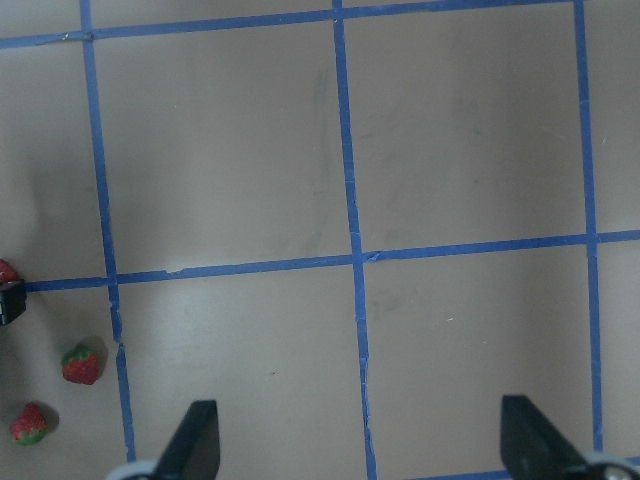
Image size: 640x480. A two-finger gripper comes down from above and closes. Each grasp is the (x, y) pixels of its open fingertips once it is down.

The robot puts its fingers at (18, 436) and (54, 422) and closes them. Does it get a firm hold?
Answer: Yes

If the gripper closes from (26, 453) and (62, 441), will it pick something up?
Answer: No

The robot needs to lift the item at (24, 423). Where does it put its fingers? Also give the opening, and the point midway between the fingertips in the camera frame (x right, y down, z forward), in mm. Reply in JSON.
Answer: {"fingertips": [[11, 391], [53, 456]], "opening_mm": 77, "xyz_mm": [-286, 181, 457]}

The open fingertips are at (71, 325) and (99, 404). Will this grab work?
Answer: Yes

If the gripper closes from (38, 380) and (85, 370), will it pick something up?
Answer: No

